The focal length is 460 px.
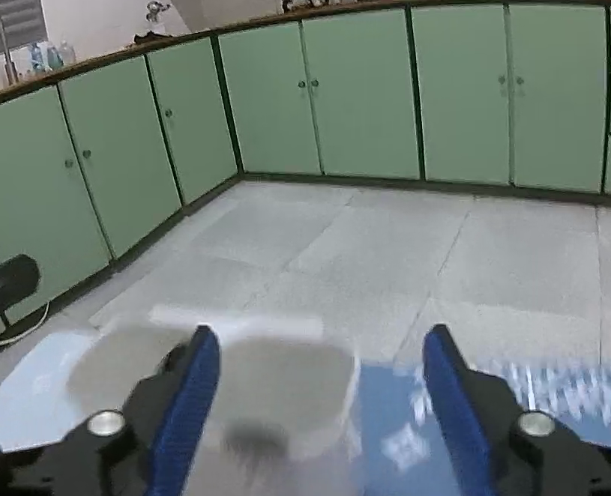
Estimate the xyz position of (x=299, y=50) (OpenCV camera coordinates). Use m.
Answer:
(-0.030, -0.831, 1.815)

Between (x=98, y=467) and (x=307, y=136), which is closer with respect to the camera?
(x=98, y=467)

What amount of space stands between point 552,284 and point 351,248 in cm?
68.0

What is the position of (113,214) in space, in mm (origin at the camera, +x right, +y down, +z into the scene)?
(-729, -120, 1635)

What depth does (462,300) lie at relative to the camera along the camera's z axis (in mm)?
1223

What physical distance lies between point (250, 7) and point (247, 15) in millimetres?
54

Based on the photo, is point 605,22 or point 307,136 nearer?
point 605,22

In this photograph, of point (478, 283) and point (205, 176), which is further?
point (205, 176)

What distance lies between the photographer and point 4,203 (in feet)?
4.133

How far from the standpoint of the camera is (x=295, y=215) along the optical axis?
1.873 meters

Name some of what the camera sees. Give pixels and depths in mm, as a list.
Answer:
- holder (307, 453): 173 mm

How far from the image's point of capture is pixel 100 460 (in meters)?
0.068

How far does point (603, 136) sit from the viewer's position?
1365mm

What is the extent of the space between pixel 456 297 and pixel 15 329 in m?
1.444

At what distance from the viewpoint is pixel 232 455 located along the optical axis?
179 millimetres

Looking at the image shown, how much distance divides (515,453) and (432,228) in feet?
5.212

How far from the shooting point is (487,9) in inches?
53.41

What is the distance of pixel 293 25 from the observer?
1.768 m
